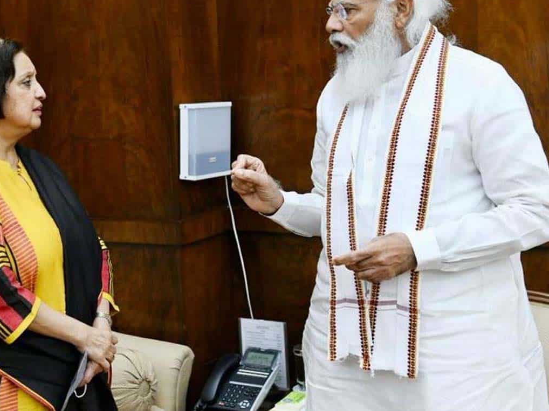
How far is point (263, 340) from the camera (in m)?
3.115
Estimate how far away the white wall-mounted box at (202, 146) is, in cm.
315.8
